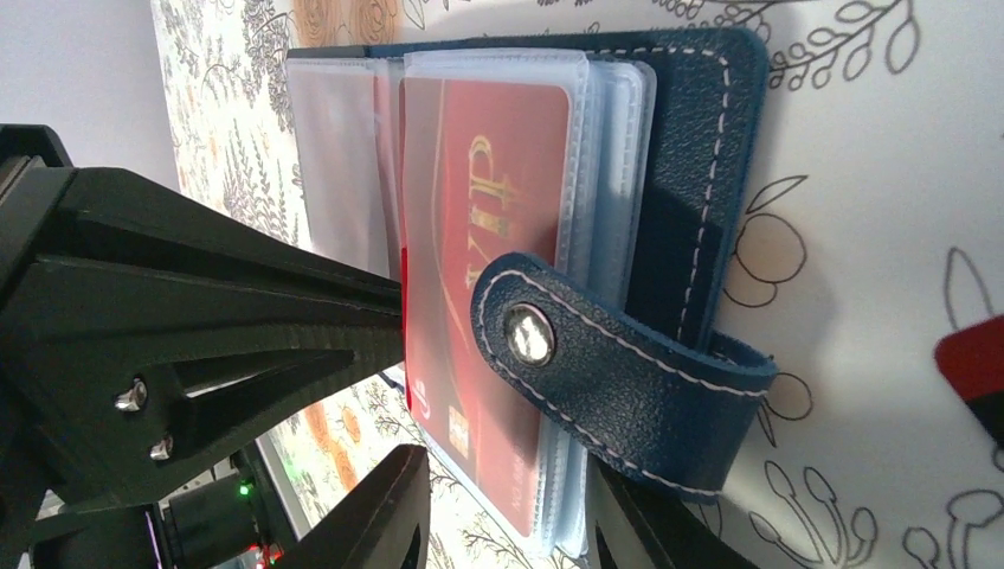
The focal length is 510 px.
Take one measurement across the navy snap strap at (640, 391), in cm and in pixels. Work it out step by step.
True size ≈ 4.3 cm
Edges: (471, 322), (744, 434)
Size in the image = √((744 − 471)² + (434 − 322)²) = 295 px
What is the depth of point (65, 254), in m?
0.108
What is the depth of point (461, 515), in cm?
15.6
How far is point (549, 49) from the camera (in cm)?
8.2
